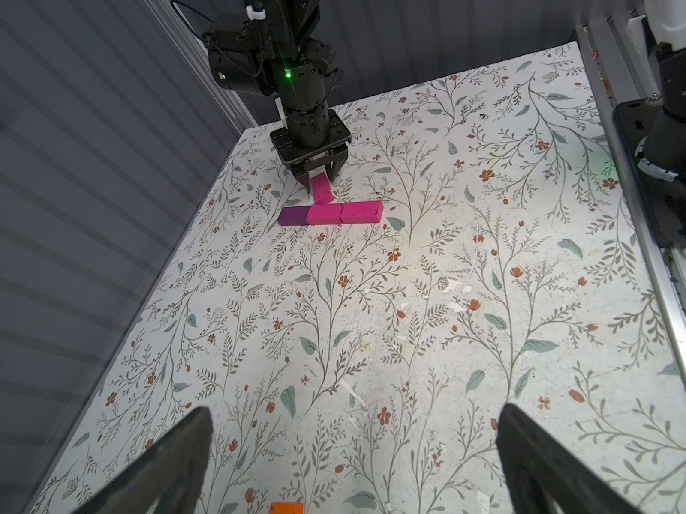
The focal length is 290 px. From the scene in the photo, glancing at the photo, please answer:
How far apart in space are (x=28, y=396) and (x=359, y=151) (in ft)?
2.004

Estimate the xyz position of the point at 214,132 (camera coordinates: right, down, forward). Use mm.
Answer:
(-304, -276, 695)

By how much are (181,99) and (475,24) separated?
590mm

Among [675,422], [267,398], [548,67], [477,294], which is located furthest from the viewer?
[548,67]

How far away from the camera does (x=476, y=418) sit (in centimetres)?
25.5

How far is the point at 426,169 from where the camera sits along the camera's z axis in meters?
0.431

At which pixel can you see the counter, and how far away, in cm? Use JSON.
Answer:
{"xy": [385, 311], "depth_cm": 34.3}

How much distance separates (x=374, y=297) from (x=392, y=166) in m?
0.216

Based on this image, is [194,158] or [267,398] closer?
[267,398]

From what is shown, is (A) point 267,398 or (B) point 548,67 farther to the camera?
(B) point 548,67

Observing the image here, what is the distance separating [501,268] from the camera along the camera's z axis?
12.32 inches

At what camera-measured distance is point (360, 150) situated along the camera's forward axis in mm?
519

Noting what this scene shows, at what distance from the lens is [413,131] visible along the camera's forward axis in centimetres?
48.8

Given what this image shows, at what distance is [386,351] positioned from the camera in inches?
12.53

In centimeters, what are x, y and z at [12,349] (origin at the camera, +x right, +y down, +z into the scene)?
(-45.9, 12.0, 41.8)

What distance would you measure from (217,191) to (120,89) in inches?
8.73

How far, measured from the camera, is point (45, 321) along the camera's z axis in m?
0.446

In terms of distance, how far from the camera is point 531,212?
13.08 inches
